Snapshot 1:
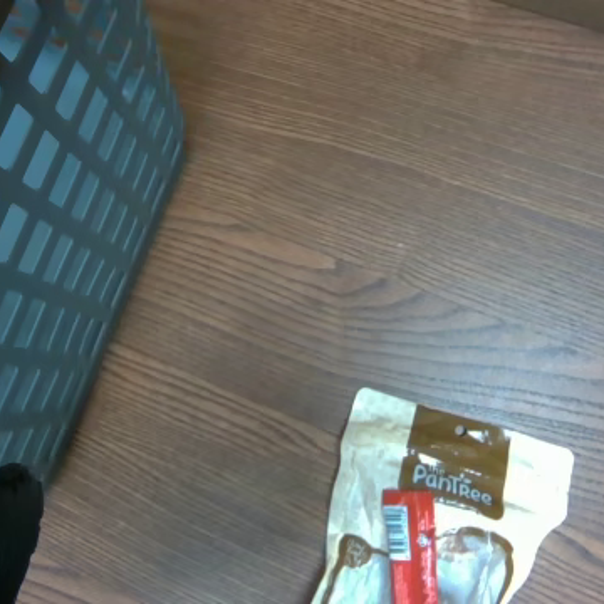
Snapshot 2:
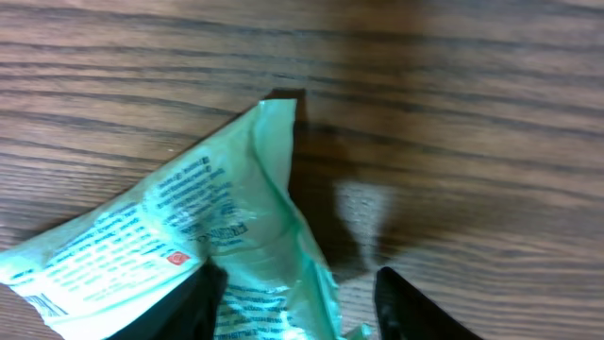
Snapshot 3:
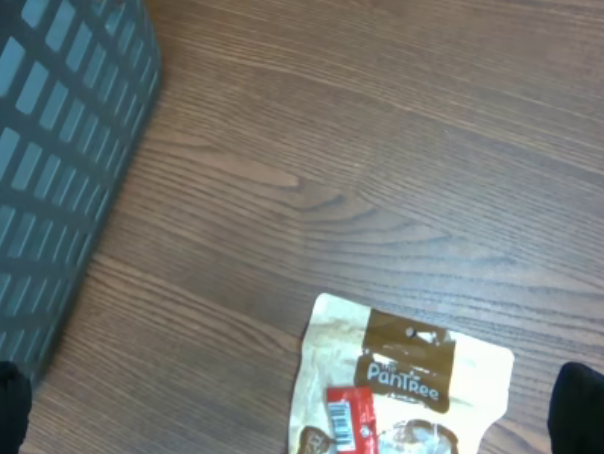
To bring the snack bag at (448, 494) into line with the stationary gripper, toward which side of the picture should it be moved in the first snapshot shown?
Left.

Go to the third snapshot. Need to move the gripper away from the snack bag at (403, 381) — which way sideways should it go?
Left.

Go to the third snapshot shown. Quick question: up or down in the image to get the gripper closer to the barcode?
Down.

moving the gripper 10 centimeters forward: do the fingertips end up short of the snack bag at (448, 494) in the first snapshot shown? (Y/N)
Y.

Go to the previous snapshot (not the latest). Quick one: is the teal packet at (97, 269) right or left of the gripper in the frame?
Left.

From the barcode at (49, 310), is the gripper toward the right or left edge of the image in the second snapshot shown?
Right.

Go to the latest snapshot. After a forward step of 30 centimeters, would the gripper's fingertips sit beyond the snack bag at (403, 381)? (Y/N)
Y.

